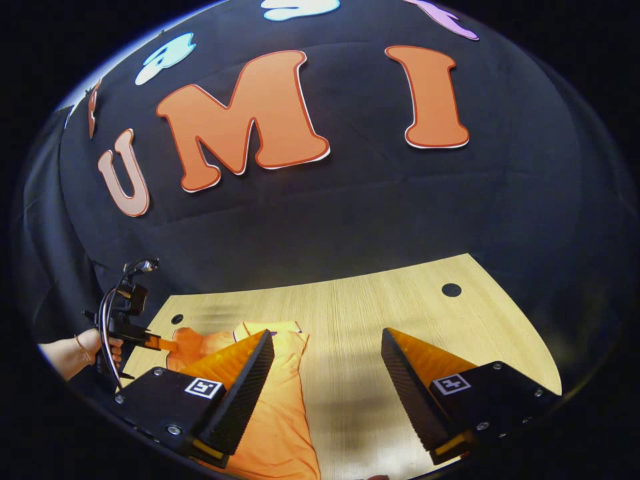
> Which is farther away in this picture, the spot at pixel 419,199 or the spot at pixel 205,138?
spot at pixel 419,199
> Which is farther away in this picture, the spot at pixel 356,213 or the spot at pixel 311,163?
spot at pixel 356,213
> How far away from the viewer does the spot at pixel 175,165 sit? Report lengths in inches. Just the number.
14.6
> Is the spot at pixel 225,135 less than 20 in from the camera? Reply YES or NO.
YES
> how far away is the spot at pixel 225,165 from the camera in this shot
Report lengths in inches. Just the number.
15.0
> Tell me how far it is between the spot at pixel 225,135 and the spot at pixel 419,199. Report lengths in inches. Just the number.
16.6
